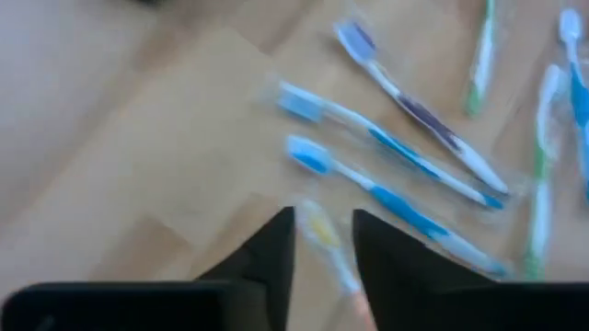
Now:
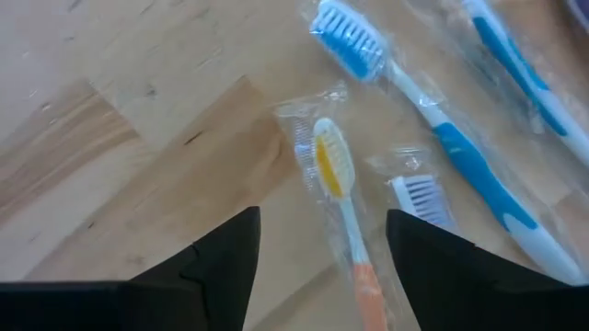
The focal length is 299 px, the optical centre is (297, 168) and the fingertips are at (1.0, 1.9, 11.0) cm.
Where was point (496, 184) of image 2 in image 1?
[417, 214]
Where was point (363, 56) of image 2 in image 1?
[321, 161]
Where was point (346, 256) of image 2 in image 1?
[344, 287]
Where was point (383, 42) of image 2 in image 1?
[326, 151]
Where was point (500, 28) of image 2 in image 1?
[383, 132]
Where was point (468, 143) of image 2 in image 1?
[392, 195]
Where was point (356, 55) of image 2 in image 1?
[317, 162]
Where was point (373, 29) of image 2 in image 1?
[319, 146]
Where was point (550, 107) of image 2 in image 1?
[426, 166]
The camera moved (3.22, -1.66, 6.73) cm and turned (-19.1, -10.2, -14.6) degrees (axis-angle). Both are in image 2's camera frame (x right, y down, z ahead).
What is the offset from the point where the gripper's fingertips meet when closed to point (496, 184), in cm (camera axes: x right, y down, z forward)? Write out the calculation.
Same point in image 1: (417, 214)
Lens distortion: small
Corrected for the turn = (417, 214) rotated by (19.1, 10.2, 14.6) degrees = (478, 152)
Shift in y = 152 - 184 = -32 px
Pixels from centre = 152 - 168 = -16 px
Depth = (focal length × move down - pixels from centre × move ahead) / shift = (299 × (-1.66) - (-16) × 6.73) / (-32) = (-496.34 - (-107.68)) / (-32) = -388.66 / (-32) = 12.1 cm
Right of the camera ≈ 8.2 cm
Down from the camera ≈ 0.7 cm
From the fingertips = (right, down, depth) - fingertips = (8.2, 0.7, 12.1) - (1.0, 1.9, 11.0) = (7.2, -1.2, 1.1) cm
Between the fingers? no
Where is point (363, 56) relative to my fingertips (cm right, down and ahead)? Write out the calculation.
Same point in image 1: (321, 161)
Lens distortion: small
Corrected for the turn = (321, 161) rotated by (19.1, 10.2, 14.6) degrees = (394, 70)
Shift in x = 394 - 363 = 31 px
Pixels from centre = 394 - 297 = 97 px
Depth = (focal length × move right - pixels from centre × move ahead) / shift = (299 × 3.22 - 97 × 6.73) / 31 = (962.78 - 652.81) / 31 = 309.97 / 31 = 10.0 cm
Right of the camera = (x - centre x) × depth / focal length = (363 - 297) × 10.0 / 299 = 2.2 cm
Down from the camera = (y - centre y) × depth / focal length = (56 - 168) × 10.0 / 299 = -3.7 cm
From the fingertips = (right, down, depth) - fingertips = (2.2, -3.7, 10.0) - (1.0, 1.9, 11.0) = (1.2, -5.6, -1.0) cm
Between the fingers? no
